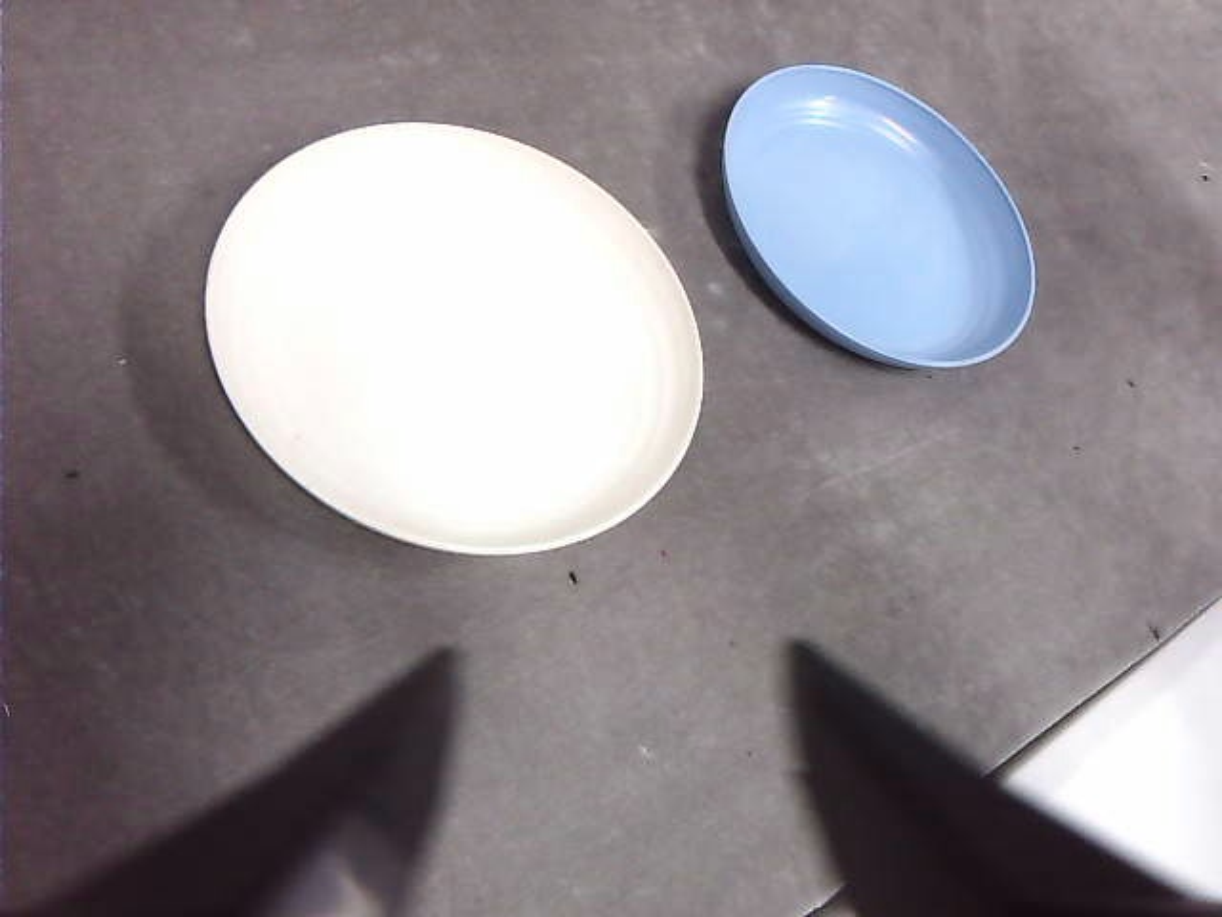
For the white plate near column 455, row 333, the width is 20 centimeters.
